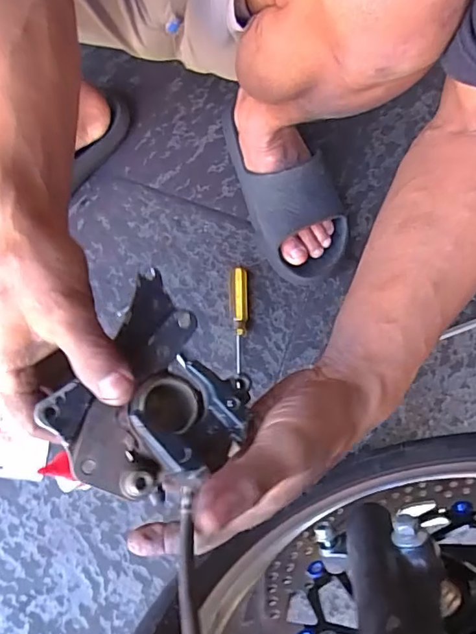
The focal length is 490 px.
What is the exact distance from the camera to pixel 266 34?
12.97 inches

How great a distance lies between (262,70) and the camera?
1.188ft

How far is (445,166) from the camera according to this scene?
34.4cm

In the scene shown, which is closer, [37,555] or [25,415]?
[25,415]

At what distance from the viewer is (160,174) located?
0.666 metres

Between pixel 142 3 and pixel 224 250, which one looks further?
pixel 224 250

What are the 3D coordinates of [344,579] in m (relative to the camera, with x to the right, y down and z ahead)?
(0.076, 0.187, 0.350)

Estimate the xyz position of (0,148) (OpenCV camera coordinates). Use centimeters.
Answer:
(-14.5, -10.3, 30.1)

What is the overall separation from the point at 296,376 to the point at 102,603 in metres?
0.390

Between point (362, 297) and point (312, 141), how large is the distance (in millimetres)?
392

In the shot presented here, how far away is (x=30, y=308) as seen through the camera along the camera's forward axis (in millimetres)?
268

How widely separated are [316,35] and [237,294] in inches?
13.45

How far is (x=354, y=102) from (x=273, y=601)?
366 millimetres

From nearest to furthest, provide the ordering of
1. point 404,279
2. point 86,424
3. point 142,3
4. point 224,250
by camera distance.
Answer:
point 86,424 → point 404,279 → point 142,3 → point 224,250

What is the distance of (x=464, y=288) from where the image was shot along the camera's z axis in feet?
1.040

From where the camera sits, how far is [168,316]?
308 millimetres

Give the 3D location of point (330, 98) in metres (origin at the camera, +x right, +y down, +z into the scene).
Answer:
(0.068, -0.162, 0.363)

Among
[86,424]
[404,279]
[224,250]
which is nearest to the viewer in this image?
[86,424]

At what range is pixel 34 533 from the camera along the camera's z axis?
549mm

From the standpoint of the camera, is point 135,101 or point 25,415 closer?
point 25,415

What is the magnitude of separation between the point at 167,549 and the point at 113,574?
0.993 feet

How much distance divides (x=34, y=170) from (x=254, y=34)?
182 mm

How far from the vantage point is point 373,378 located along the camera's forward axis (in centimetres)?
29.2
